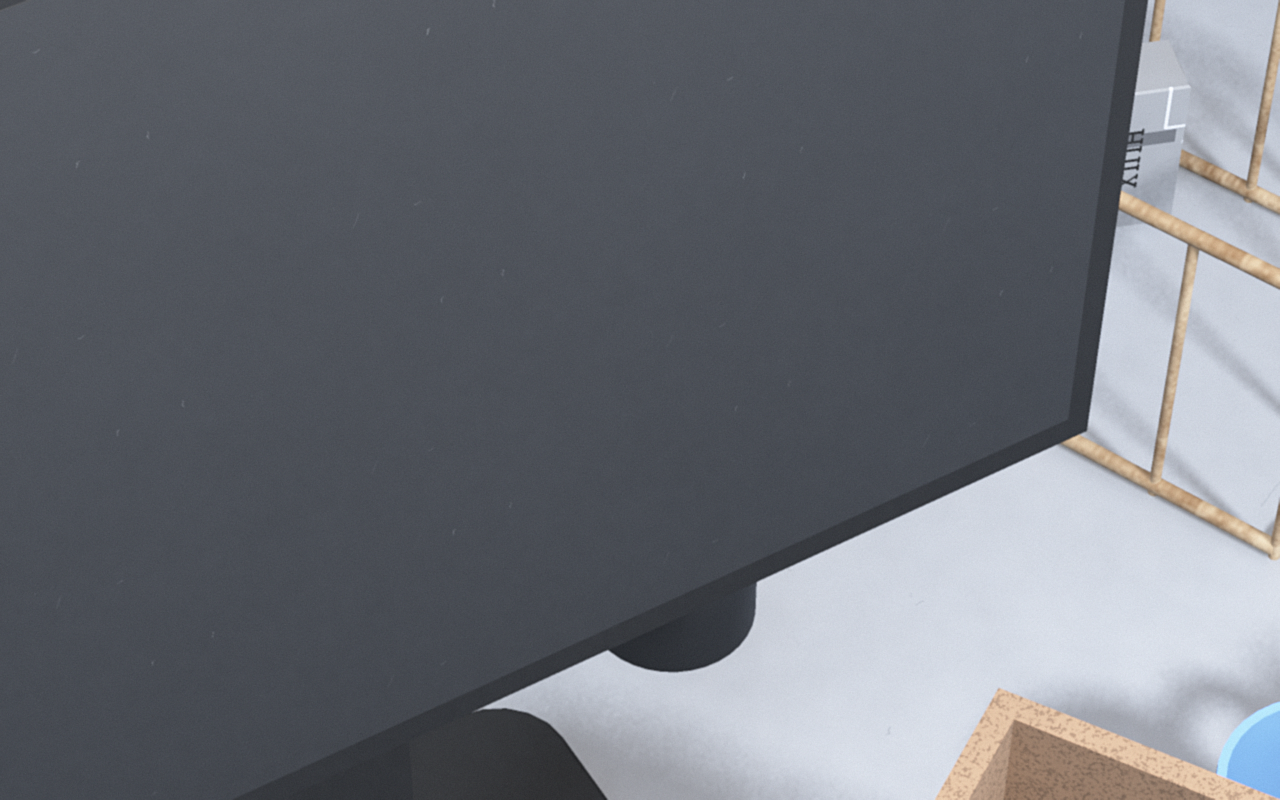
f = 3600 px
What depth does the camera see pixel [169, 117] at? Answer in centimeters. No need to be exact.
84
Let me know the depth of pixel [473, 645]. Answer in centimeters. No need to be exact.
105
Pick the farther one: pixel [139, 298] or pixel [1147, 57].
pixel [1147, 57]
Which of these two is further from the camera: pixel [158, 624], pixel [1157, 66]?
pixel [1157, 66]
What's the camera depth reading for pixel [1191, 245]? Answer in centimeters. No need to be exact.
121
